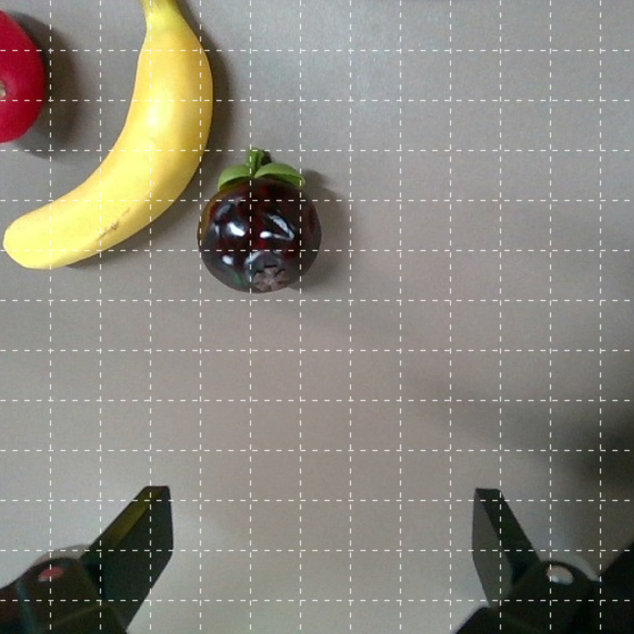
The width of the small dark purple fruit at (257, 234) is 2 in.
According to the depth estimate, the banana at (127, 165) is 10 in from the camera.
